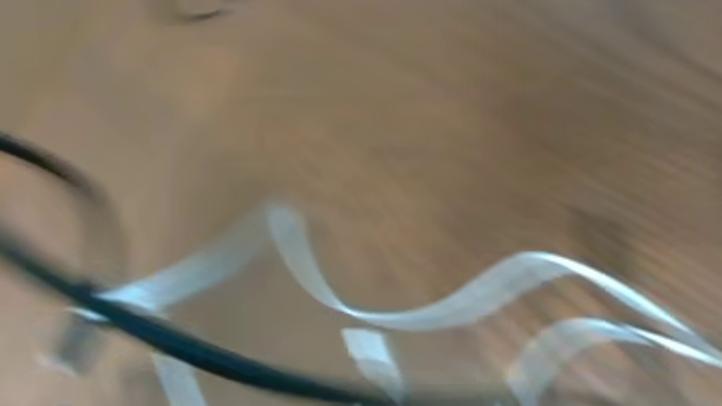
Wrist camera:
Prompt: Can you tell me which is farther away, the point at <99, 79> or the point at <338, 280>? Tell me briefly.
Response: The point at <99, 79>, it's more distant.

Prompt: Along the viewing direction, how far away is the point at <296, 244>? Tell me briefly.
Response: About 522 millimeters from the camera.

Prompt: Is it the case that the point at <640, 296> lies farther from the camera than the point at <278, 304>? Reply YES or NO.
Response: NO

